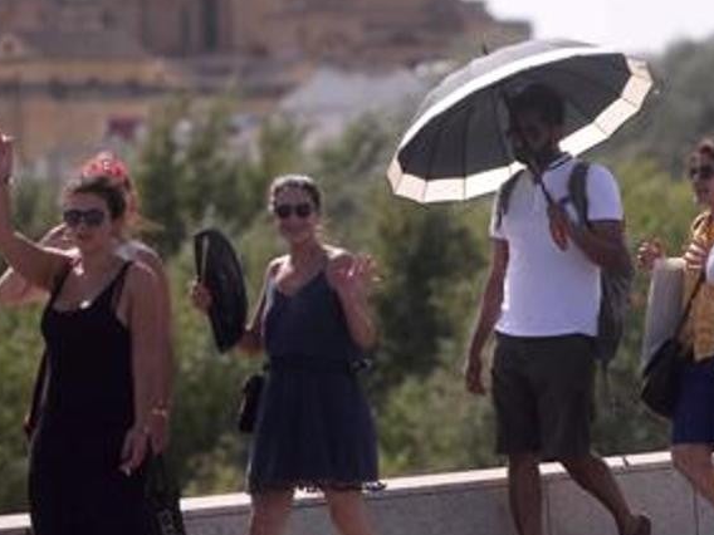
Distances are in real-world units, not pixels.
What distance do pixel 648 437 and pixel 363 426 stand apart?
3532cm

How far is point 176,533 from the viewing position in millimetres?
13433

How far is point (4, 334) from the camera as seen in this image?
6959cm

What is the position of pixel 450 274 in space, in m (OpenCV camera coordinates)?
(1.68, 0.12, 78.88)

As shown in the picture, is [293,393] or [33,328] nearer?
[293,393]

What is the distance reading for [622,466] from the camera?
53.1 feet

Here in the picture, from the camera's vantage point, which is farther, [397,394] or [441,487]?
[397,394]

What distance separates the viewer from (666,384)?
608 inches

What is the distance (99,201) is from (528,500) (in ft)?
9.03

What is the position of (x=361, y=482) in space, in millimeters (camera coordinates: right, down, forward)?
(14, 687, 14051)

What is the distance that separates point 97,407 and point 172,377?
27 cm

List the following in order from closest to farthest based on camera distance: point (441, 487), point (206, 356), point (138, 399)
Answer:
point (138, 399) → point (441, 487) → point (206, 356)

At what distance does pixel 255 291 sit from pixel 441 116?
56.7 meters

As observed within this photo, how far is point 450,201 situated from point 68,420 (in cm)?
271

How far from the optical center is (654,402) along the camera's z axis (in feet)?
50.8

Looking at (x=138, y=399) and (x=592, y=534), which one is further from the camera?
(x=592, y=534)

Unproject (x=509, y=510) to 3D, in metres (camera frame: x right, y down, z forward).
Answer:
(0.54, 0.86, 15.61)

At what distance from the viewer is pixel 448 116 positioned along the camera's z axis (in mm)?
15618

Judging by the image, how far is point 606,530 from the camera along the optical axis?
628 inches

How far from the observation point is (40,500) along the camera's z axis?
43.3 feet

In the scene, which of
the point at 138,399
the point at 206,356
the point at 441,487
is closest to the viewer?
the point at 138,399

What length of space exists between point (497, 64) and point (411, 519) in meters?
1.63

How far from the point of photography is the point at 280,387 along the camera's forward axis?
1408 centimetres
